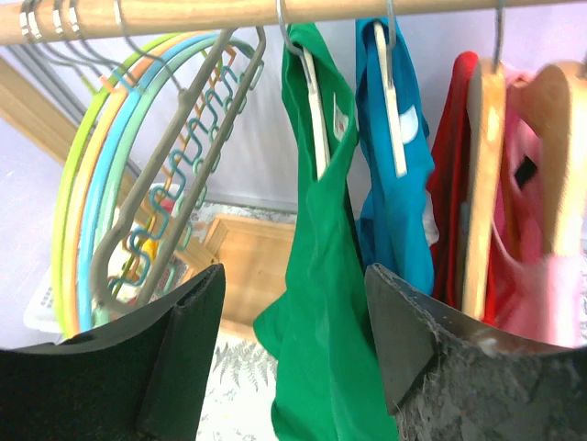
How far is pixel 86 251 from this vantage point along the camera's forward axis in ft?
0.909

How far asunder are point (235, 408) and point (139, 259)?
390mm

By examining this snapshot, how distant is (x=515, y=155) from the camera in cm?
25.1

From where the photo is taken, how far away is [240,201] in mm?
908

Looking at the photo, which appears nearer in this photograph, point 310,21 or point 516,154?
point 310,21

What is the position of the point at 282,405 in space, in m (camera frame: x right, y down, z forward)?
(-0.022, 0.293, 0.578)

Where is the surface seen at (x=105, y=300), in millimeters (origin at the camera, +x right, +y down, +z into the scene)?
(-140, 56, 262)

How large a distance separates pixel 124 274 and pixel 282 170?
0.489 m

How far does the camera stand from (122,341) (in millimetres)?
71

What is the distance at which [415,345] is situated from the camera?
0.090 meters

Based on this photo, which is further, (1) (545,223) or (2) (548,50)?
(2) (548,50)

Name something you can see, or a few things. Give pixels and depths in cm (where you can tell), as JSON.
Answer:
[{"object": "blue garment", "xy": [394, 184], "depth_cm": 21.6}, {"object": "shirt", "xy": [321, 312]}]

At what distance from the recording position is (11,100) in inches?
15.07

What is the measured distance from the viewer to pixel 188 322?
0.102m

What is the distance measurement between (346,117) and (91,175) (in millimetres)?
207

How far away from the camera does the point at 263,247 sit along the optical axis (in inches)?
31.08

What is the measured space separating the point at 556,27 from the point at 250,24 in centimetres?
36.4
